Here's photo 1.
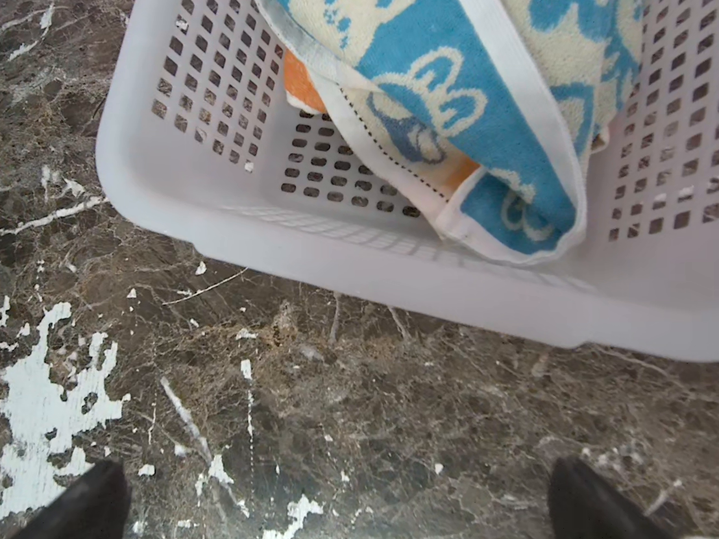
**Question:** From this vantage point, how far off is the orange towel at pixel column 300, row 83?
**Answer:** It's about 26.4 centimeters away.

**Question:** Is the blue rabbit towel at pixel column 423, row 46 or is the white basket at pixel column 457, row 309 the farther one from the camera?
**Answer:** Looks like the blue rabbit towel.

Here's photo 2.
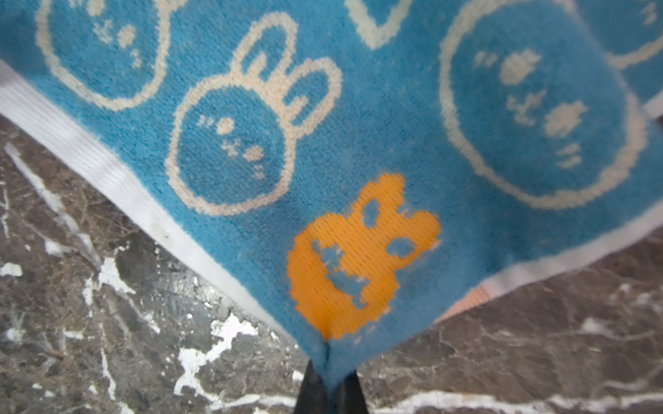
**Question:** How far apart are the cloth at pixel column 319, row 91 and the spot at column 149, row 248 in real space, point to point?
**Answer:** About 9.1 centimeters.

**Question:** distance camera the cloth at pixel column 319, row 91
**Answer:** Approximately 9.5 centimeters.

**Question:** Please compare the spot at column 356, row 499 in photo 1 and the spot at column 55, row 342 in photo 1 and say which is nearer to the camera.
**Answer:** the spot at column 356, row 499 in photo 1

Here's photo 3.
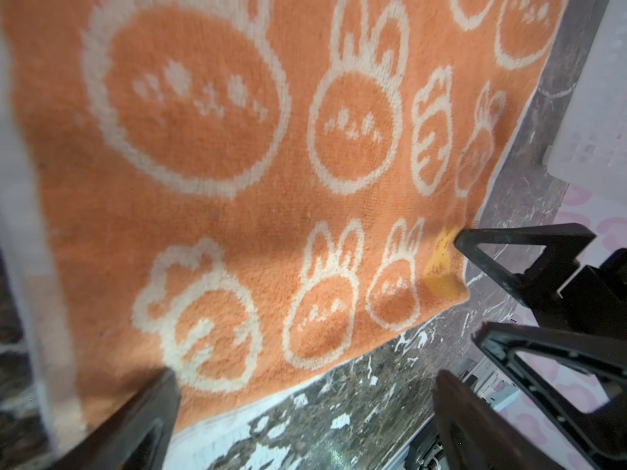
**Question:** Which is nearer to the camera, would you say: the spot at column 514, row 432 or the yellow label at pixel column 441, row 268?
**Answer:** The spot at column 514, row 432, it seems.

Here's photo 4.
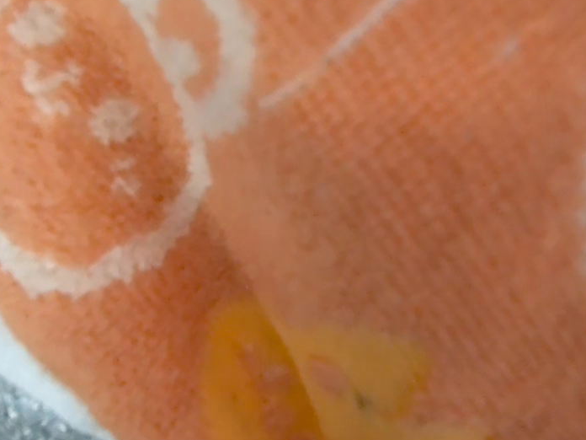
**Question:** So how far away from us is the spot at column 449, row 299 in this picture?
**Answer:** Maybe 8.0 centimeters.

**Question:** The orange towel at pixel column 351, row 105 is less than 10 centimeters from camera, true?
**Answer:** yes

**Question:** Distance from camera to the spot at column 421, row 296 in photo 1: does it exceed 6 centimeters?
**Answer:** yes

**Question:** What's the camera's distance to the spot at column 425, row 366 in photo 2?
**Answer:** That's 11.6 centimeters.

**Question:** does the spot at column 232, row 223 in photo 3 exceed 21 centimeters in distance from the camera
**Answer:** no

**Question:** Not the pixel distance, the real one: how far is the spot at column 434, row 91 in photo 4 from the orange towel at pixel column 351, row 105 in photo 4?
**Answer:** Approximately 1.1 centimeters.

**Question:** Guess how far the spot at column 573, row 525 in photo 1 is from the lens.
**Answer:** Its depth is about 8.8 centimeters.

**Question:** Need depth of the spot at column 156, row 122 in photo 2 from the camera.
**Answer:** Roughly 9.9 centimeters.

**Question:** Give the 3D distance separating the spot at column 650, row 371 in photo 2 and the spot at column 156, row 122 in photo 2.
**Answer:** Just about 20.6 centimeters.

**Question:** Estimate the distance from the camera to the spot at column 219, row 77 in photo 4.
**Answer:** It's 7.5 centimeters away.

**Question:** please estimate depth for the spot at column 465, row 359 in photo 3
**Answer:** 41.0 centimeters or so.

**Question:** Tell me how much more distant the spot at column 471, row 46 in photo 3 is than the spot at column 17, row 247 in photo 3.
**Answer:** About 7.8 centimeters.

